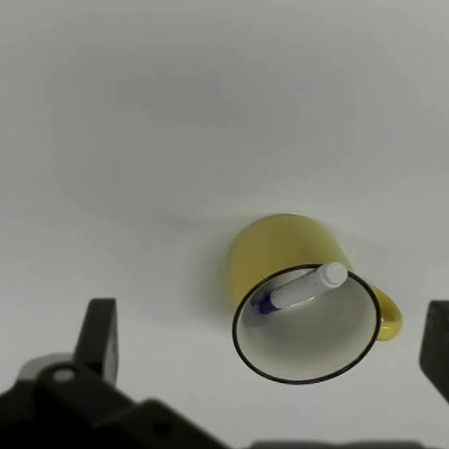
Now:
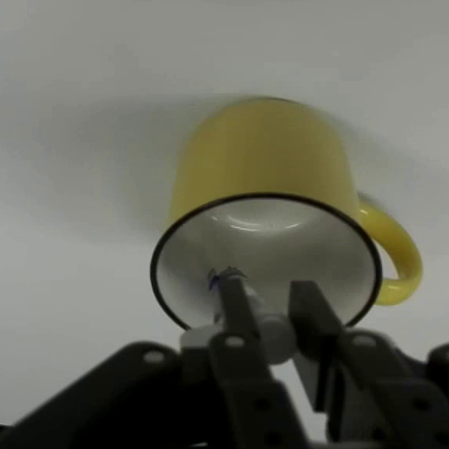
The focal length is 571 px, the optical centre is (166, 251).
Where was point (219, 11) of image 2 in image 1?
[187, 208]
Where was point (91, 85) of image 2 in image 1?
[108, 252]
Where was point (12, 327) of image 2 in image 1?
hidden
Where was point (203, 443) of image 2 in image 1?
on the gripper
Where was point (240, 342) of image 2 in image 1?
on the gripper
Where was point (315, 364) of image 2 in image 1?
on the gripper
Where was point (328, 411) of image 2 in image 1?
on the gripper
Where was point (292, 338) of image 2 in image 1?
on the gripper
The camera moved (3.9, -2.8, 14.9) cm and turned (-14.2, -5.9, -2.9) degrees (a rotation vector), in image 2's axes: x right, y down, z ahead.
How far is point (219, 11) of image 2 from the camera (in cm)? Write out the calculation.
Same point in image 1: (187, 208)
Lens distortion: small
With the camera's turn undone = (187, 208) rotated by (14.2, 5.9, 2.9) degrees = (255, 61)
Shift in y = 61 − 11 = 50 px
Pixels from centre = 61 − 251 = -190 px
Depth = (focal length × move down − pixels from centre × move ahead) / shift = (571 × (-2.8) − (-190) × 14.9) / 50 = (-1598.8 − (-2831)) / 50 = 1232.2 / 50 = 24.6 cm
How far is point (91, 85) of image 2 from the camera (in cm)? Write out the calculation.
Same point in image 1: (108, 252)
Lens distortion: small
With the camera's turn undone = (108, 252) rotated by (14.2, 5.9, 2.9) degrees = (170, 106)
Shift in x = 170 − 91 = 79 px
Pixels from centre = 170 − 166 = 4 px
Depth = (focal length × move right − pixels from centre × move ahead) / shift = (571 × 3.9 − 4 × 14.9) / 79 = (2226.9 − 59.6) / 79 = 2167.3 / 79 = 27.4 cm
